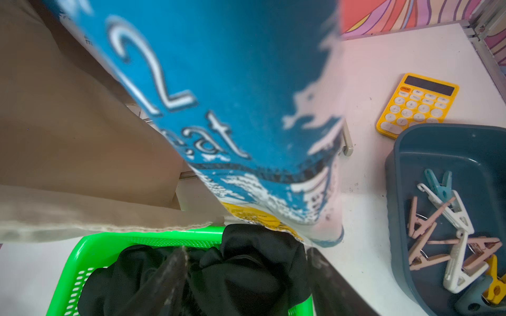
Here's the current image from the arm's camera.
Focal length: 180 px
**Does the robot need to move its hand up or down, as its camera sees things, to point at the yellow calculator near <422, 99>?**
up

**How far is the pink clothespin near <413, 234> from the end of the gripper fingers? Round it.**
31 cm

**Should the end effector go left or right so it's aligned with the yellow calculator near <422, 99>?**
right

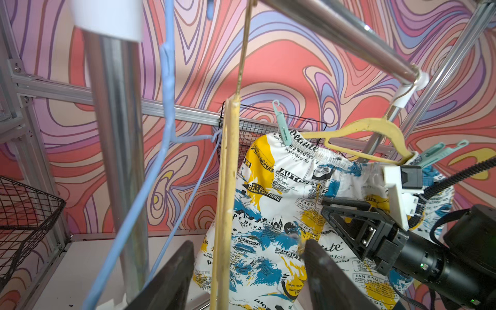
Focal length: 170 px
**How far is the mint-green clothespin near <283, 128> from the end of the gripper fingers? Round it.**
24 cm

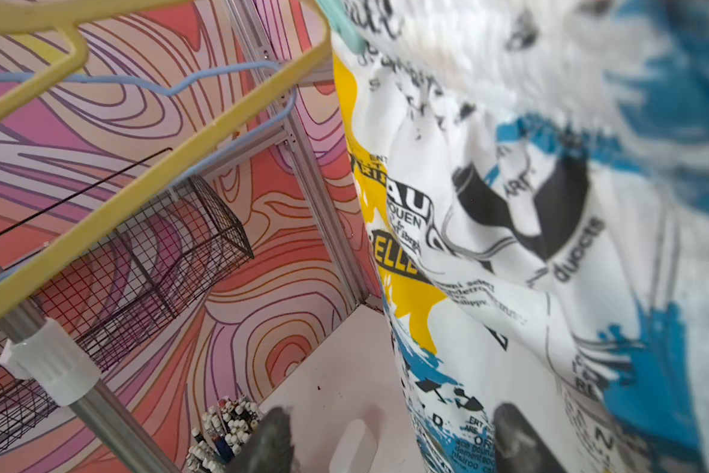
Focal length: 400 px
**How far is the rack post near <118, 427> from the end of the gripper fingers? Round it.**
30 cm

